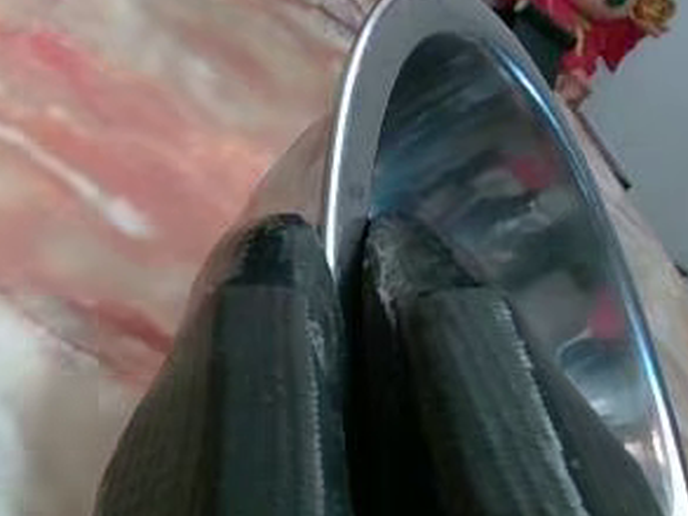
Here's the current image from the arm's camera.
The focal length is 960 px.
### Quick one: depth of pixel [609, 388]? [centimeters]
22.4

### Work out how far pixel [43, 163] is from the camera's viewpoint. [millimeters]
276

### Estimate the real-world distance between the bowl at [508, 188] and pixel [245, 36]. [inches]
11.2

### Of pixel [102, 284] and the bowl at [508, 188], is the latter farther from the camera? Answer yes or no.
No.

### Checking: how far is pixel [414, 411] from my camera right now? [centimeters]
6.8

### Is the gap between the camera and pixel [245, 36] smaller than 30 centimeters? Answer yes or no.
No.

